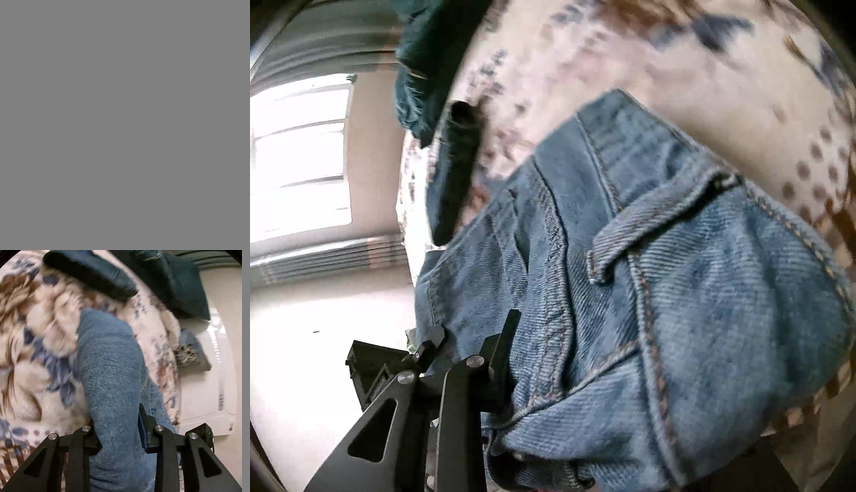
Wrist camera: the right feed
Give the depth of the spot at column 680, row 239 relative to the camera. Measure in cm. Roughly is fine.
7 cm or so.

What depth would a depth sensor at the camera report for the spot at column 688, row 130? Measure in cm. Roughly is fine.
It's about 13 cm away.

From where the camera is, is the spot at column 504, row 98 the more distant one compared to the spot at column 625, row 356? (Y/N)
Y

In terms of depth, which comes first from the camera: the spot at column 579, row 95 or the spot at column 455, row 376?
The spot at column 455, row 376 is nearer.

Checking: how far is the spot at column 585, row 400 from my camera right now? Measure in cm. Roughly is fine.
The camera is 6 cm from the spot at column 585, row 400.

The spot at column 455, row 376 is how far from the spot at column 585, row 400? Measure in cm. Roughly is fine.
The distance is about 5 cm.

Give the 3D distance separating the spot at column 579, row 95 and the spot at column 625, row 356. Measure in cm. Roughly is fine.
About 24 cm apart.

